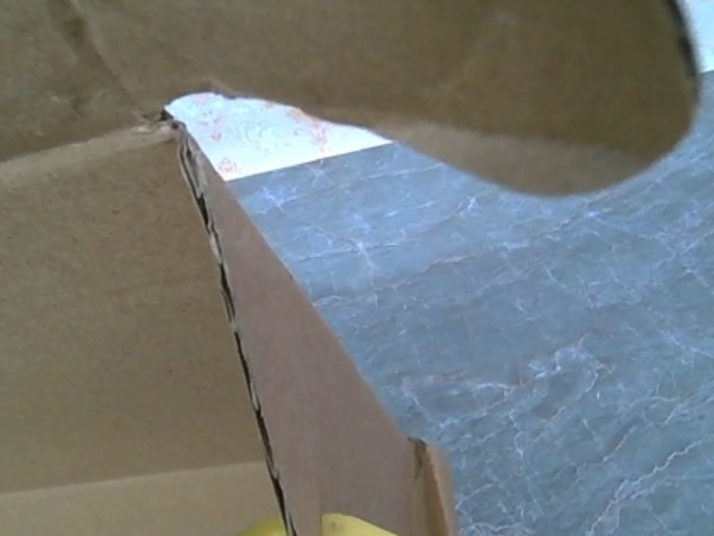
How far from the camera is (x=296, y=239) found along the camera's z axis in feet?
1.288

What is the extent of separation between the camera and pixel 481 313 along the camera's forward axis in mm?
313

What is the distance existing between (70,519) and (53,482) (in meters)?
0.027

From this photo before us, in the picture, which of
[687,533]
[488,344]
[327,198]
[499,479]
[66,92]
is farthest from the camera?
[327,198]

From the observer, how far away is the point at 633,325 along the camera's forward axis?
11.29 inches

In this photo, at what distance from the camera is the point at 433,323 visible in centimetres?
31.5

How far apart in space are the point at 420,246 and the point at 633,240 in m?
0.105

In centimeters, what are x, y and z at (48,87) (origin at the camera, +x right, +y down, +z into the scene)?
(-3.7, -2.2, 7.9)

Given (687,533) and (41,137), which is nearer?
(41,137)

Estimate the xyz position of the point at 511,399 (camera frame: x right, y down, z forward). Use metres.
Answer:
(0.063, 0.054, 0.271)

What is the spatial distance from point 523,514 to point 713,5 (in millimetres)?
362

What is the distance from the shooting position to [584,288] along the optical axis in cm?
31.0

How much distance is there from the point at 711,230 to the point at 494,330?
0.115 metres

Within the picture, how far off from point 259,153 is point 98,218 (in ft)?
1.286

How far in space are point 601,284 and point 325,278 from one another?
0.455ft

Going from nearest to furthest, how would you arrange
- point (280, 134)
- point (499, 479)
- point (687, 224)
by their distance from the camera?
point (499, 479) → point (687, 224) → point (280, 134)

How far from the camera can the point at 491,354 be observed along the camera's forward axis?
0.292 meters

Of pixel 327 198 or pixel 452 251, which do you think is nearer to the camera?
pixel 452 251

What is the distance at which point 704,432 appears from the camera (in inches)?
9.51

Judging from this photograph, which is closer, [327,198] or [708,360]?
[708,360]

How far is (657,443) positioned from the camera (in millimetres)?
242

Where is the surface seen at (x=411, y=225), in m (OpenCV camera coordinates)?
(0.031, -0.023, 0.377)

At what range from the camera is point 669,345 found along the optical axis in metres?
0.274
